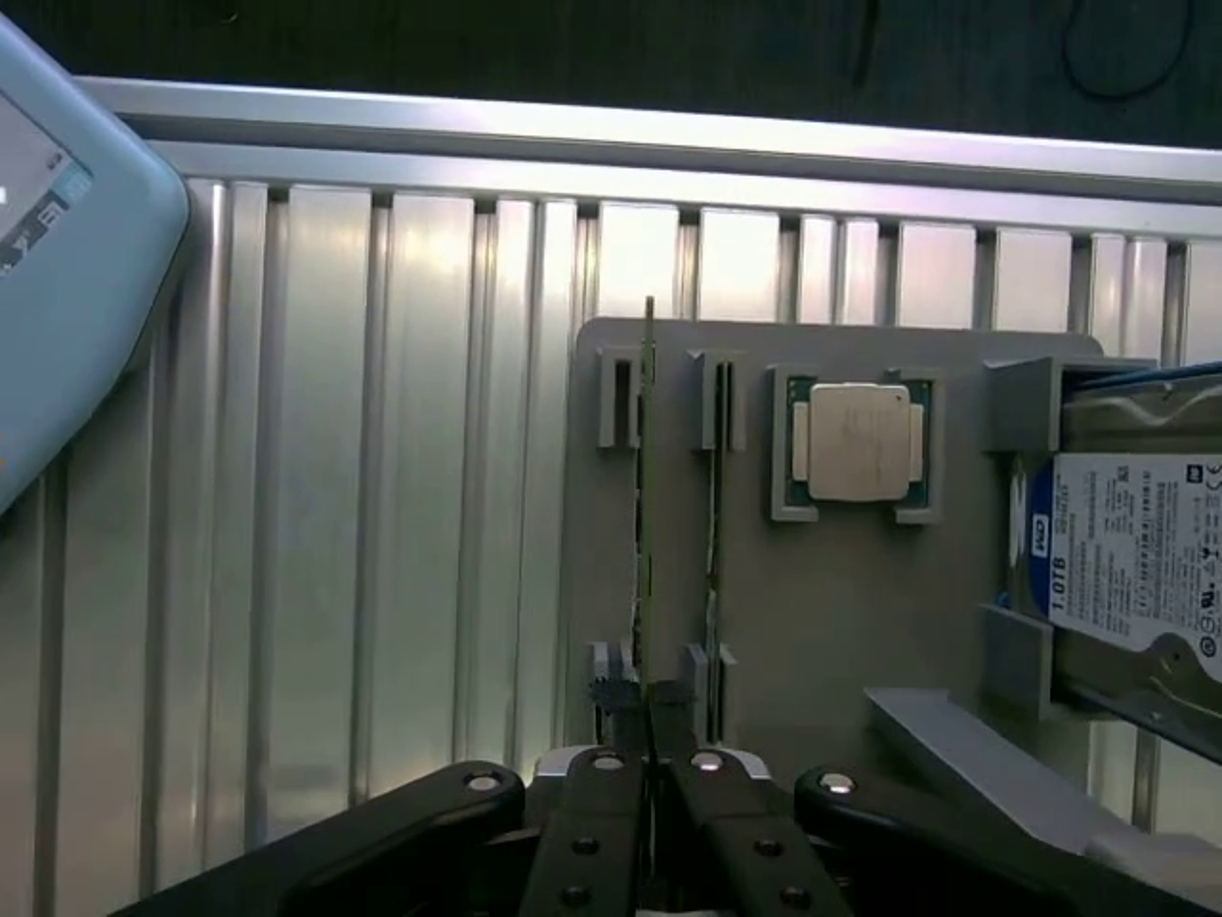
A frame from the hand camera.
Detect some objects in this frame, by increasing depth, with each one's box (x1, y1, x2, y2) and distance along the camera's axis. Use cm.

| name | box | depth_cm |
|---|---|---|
| light blue device | [0, 15, 189, 514] | 25.2 |
| gray mounting plate | [561, 319, 1100, 783] | 29.1 |

